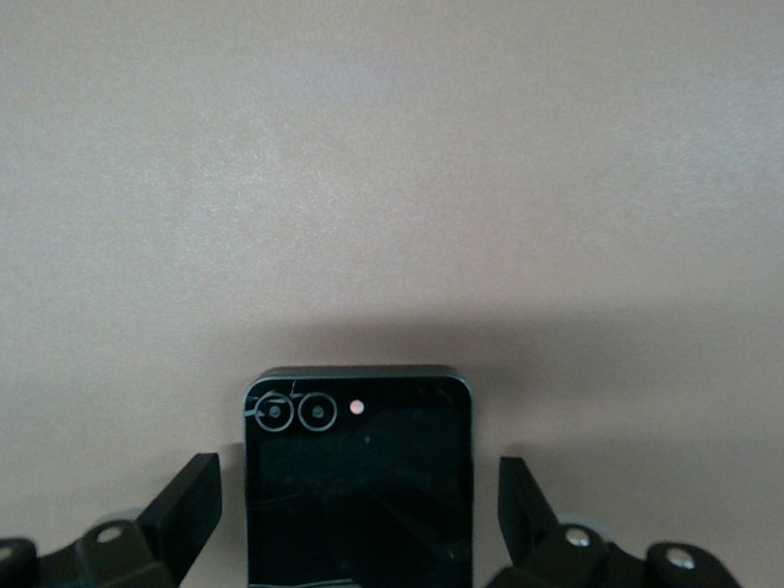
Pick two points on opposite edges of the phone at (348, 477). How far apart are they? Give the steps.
True size ≈ 7.2 cm
Edge pixels: (245, 477), (472, 477)
Apparent size = 472 - 245 = 227 px
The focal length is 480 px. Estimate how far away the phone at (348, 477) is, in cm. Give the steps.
Distance = focal length * true size / apparent size = 480 * 7.2 / 227 = 15.2 cm
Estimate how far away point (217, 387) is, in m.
0.159
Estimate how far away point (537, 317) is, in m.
0.162
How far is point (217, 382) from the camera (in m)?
0.159
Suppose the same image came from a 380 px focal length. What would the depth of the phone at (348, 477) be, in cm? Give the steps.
Distance = focal length * true size / apparent size = 380 * 7.2 / 227 = 12.1 cm
